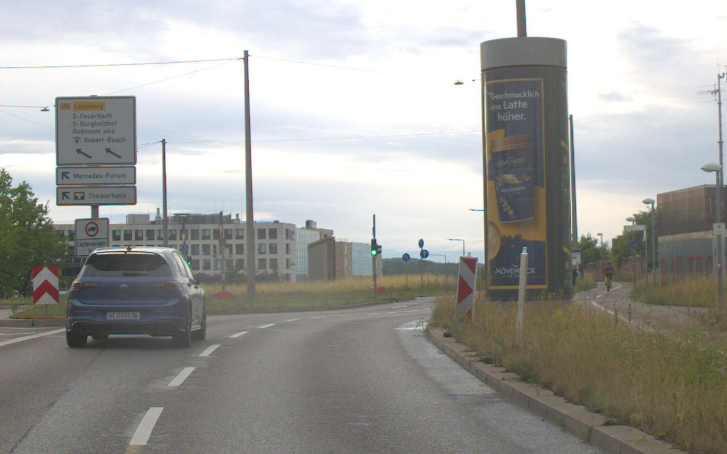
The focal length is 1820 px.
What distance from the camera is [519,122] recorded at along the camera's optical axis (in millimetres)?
29907

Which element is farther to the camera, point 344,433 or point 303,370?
point 303,370

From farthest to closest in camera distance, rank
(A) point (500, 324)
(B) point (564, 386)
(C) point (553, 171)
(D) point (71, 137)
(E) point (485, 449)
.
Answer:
(D) point (71, 137) → (C) point (553, 171) → (A) point (500, 324) → (B) point (564, 386) → (E) point (485, 449)

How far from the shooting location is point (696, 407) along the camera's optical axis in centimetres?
1258

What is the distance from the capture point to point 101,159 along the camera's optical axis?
157 feet

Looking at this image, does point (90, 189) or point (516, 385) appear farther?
point (90, 189)

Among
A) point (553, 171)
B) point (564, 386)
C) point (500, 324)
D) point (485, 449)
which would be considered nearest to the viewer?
point (485, 449)

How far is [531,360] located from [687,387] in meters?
5.68

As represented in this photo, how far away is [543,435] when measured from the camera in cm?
1464

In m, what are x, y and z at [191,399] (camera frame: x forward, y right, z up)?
(17.73, -1.68, -1.67)

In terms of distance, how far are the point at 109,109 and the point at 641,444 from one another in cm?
3635

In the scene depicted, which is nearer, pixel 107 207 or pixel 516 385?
pixel 516 385

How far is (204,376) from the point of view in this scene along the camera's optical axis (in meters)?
21.1

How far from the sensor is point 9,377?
830 inches

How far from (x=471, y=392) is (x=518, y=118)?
11.5 m

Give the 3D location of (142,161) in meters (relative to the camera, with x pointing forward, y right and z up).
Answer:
(47.75, -5.81, 1.71)

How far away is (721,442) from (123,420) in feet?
20.0

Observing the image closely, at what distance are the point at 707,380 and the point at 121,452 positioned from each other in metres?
5.11

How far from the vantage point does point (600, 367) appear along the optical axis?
1545 cm

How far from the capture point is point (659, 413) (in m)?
13.4

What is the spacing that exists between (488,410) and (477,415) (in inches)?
4.5

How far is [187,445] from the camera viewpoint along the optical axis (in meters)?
13.6

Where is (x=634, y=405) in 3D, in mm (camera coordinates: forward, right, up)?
(14204, 2109, -1384)
